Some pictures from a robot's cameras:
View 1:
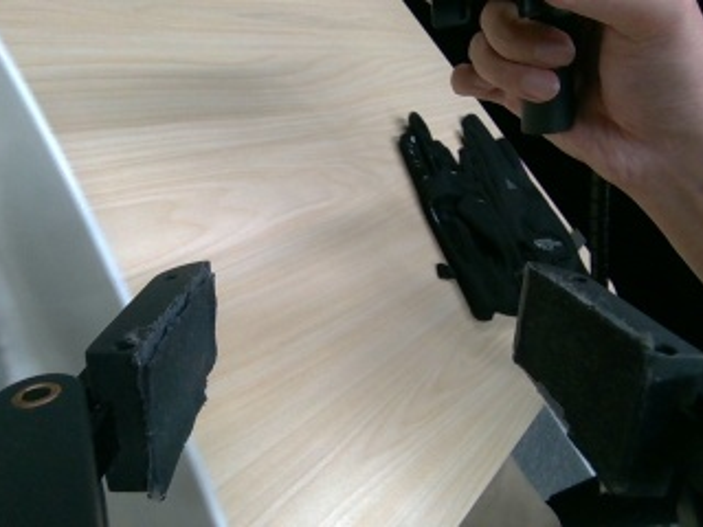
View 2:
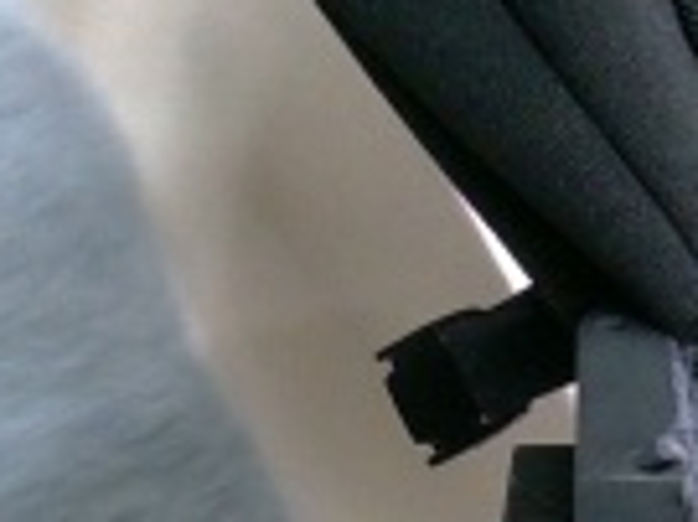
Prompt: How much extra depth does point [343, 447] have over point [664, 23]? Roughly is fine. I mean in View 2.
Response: 5 inches

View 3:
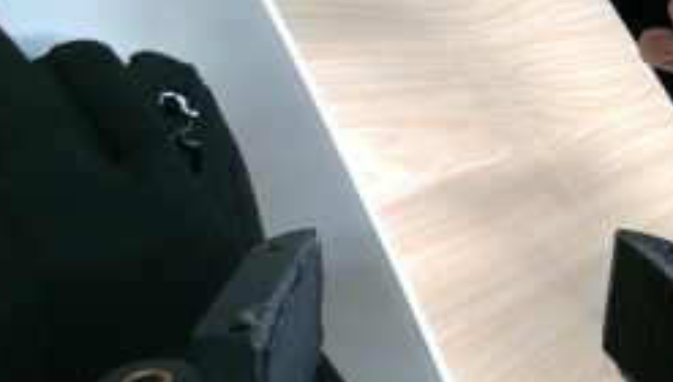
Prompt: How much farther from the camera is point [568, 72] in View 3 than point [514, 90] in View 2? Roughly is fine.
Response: 16 inches

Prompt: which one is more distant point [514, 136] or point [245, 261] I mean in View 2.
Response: point [245, 261]

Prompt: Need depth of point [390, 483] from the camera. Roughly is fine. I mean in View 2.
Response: 9 inches

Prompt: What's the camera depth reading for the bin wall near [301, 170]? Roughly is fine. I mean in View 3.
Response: 8 inches

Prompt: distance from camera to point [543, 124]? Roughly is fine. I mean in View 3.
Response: 18 inches

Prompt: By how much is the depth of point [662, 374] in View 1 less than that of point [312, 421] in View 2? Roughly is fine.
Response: 6 inches

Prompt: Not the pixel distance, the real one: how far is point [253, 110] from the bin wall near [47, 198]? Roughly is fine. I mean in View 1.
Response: 9 inches

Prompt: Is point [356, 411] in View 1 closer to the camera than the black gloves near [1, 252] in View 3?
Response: nope

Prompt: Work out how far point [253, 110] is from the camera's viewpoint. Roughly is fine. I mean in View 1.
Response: 14 inches

